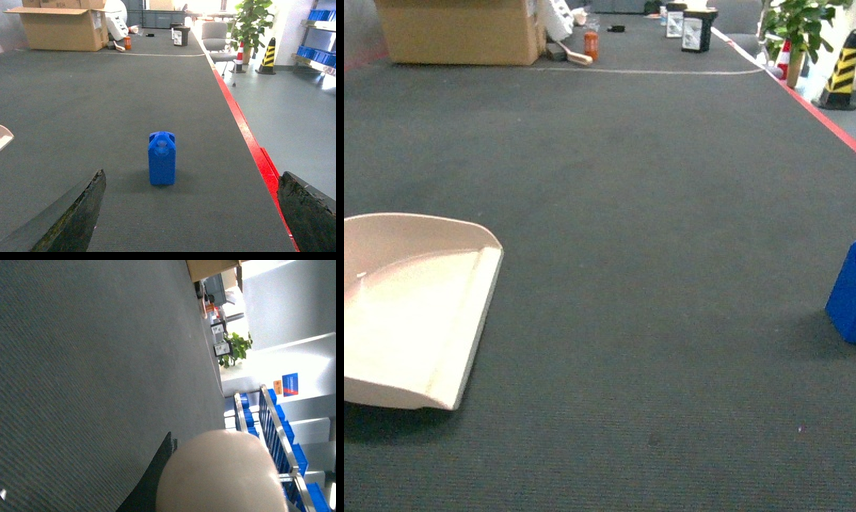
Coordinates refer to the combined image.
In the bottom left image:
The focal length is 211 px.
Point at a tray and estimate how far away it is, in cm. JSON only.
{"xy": [220, 475], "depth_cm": 6.8}
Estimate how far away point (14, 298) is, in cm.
12.3
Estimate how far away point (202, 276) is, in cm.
103.3
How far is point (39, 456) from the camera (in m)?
0.119
